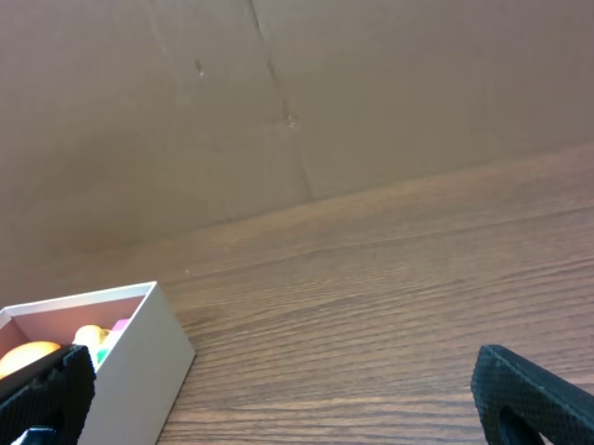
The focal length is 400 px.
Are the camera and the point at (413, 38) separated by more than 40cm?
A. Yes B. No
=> A. Yes
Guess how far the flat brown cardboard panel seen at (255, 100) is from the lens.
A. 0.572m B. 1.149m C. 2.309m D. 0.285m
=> A. 0.572m
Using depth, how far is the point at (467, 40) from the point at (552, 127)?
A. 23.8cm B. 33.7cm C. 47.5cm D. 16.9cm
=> D. 16.9cm
